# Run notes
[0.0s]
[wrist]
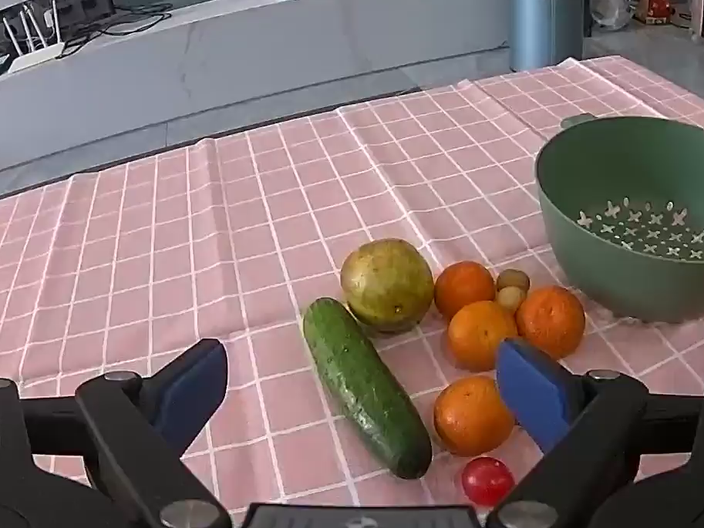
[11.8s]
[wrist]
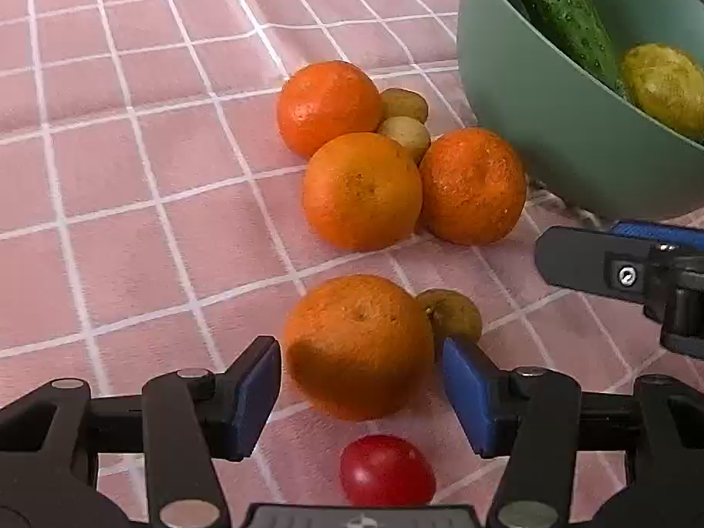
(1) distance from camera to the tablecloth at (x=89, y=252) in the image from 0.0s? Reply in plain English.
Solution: 52.5 cm from the camera.
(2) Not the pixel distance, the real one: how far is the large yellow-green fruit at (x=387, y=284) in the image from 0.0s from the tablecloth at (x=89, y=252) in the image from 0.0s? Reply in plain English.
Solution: About 32.7 cm, straight-line.
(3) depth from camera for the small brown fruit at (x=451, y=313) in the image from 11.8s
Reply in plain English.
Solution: 19.0 cm or so.
